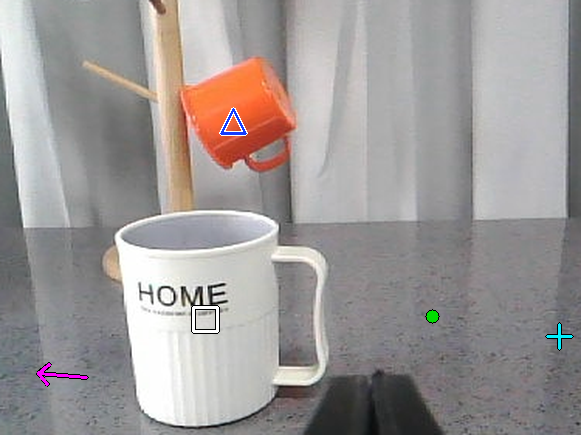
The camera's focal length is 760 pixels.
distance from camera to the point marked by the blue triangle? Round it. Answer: 0.60 m
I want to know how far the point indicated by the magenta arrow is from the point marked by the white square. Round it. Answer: 0.15 m
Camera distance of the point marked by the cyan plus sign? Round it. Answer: 0.48 m
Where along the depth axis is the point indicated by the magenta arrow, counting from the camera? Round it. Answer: 0.47 m
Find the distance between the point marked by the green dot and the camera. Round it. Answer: 0.53 m
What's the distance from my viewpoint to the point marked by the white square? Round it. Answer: 0.38 m
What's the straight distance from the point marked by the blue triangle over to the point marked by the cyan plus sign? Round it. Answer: 0.29 m
